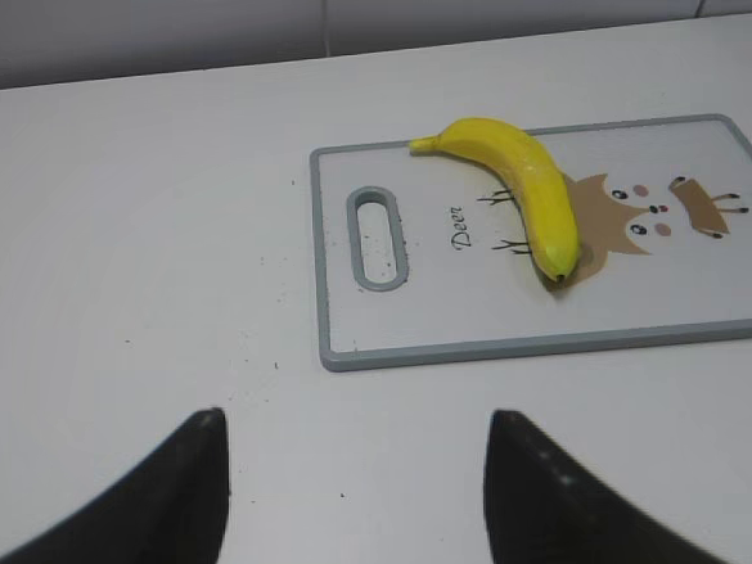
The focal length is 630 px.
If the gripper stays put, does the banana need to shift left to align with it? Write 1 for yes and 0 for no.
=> 1
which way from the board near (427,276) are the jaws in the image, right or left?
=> left
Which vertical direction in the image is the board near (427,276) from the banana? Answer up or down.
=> down
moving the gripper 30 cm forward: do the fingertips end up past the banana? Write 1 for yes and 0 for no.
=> 0
